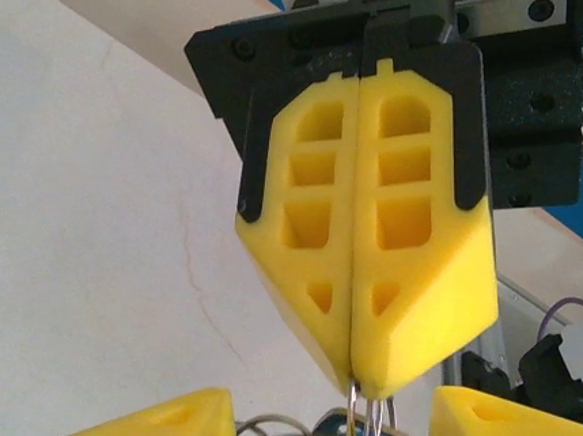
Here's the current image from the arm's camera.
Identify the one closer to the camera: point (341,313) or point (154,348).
point (341,313)
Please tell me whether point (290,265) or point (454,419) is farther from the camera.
point (290,265)
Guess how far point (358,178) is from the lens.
10.6 centimetres
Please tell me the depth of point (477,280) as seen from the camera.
10.0 centimetres
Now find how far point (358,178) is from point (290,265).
2.2 centimetres
